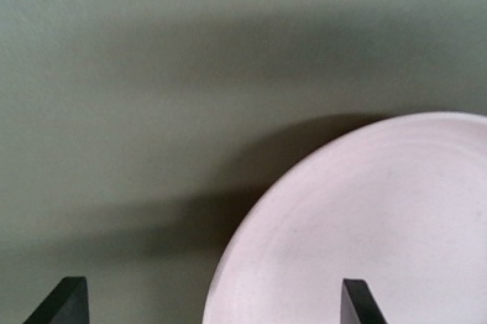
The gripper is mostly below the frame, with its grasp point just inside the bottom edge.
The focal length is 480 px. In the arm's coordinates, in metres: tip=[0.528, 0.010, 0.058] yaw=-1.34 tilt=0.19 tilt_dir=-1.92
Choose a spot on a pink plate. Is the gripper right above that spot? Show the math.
Pink plate: pixel (425, 250)
Where the gripper would land: (200, 237)
Offset right in the image ~ 0.114 m
Offset up in the image ~ -0.017 m
Image right, in the arm's axes = (cos(yaw), sin(yaw)) = (cos(-1.34), sin(-1.34)) = (0.229, -0.973)
Image up, in the arm's axes = (-sin(yaw), cos(yaw)) = (0.973, 0.229)
Move = offset right * image right + offset up * image up = 0.114 * (0.229, -0.973) + (-0.017) * (0.973, 0.229) = (0.010, -0.115) m
New position = tip + move = (0.528, 0.010) + (0.010, -0.115) = (0.538, -0.105) m
Distance to move = sqrt(0.010**2 + (-0.115)**2) = 0.115 m
Lined up (within 0.02 m)? 0.115 >= 0.02, so no
